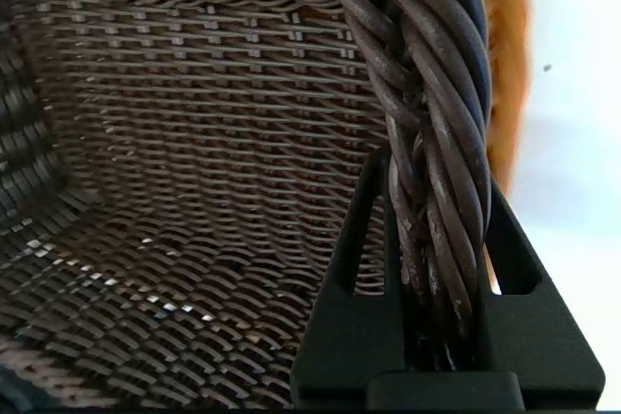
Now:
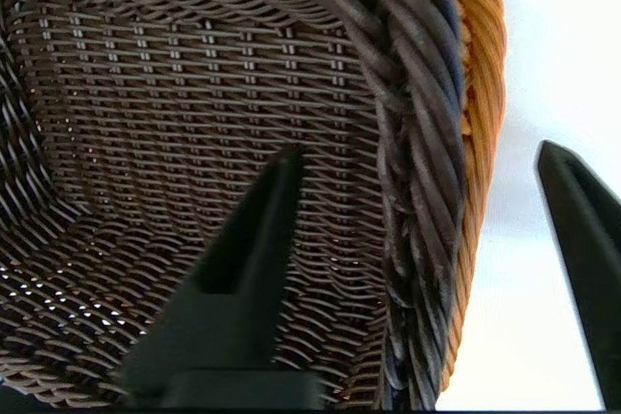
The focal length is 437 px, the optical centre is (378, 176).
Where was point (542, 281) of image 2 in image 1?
[589, 263]
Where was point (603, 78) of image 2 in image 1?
out of view
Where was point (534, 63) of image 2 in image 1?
[598, 35]
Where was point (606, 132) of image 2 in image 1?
out of view
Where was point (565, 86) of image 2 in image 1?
out of view
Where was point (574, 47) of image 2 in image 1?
out of view
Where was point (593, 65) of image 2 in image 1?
out of view
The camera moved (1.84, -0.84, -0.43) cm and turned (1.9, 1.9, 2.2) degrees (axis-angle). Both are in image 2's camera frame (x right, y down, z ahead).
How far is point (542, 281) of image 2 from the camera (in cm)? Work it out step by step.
Same point in image 1: (589, 263)
Lens distortion: small
Corrected for the turn = (589, 263) rotated by (-1.9, -1.9, -2.2) degrees = (576, 269)
Parallax in x = 576 - 542 = 34 px
Pixels from centre = 576 - 378 = 198 px
Depth = (focal length * move right - pixels from centre * move ahead) / parallax = (437 * 1.84 - 198 * (-0.43)) / 34 = (804.08 - (-85.14)) / 34 = 889.22 / 34 = 26.2 cm
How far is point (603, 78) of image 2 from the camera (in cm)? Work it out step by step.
Same point in image 1: out of view, so can't triangulate
Depth ≈ 21.4 cm
